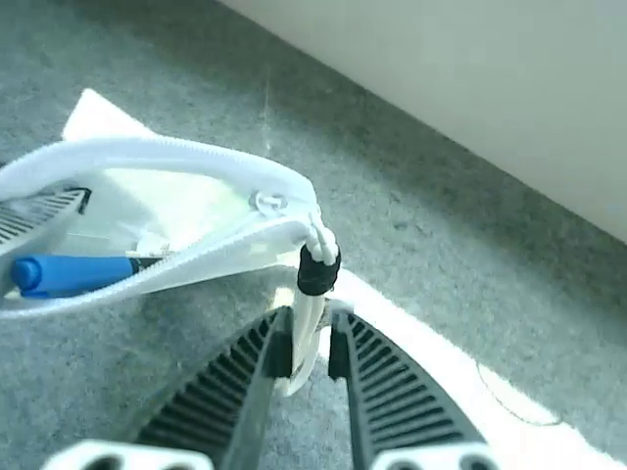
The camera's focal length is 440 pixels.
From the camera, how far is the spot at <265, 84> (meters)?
roughly 0.467 meters
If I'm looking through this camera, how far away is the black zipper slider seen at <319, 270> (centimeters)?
roughly 18.8 centimeters
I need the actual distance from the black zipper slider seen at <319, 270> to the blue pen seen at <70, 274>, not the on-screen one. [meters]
roughly 0.097 meters
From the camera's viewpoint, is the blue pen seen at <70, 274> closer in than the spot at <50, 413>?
yes
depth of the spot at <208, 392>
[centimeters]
roughly 9.2 centimeters
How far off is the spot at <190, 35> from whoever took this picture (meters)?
roughly 0.492 meters
